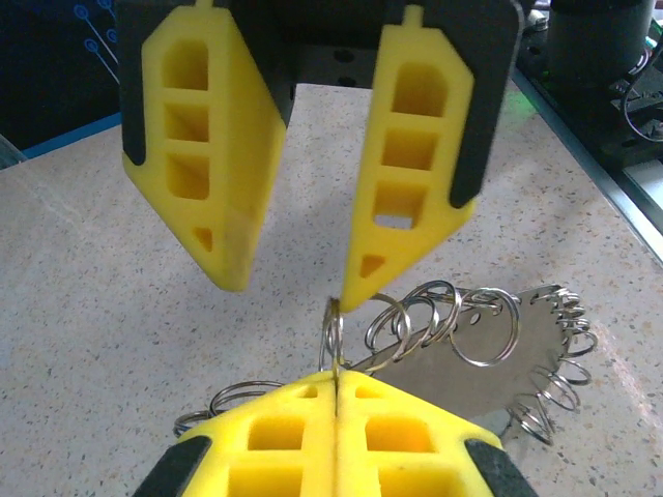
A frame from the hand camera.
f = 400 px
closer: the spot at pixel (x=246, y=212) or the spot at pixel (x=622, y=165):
spot at pixel (x=246, y=212)
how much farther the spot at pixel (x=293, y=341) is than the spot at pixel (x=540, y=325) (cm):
12.0
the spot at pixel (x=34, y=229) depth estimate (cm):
46.8
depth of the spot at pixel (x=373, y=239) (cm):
8.7
